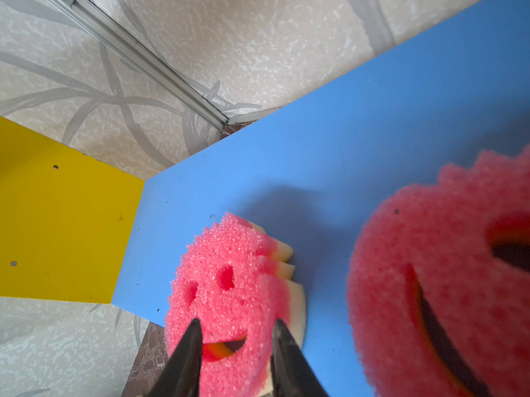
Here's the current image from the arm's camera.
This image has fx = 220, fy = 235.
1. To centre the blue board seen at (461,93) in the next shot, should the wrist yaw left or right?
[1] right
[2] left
[1]
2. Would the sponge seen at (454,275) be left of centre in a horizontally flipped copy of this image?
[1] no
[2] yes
[2]
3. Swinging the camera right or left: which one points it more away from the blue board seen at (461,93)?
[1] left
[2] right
[1]
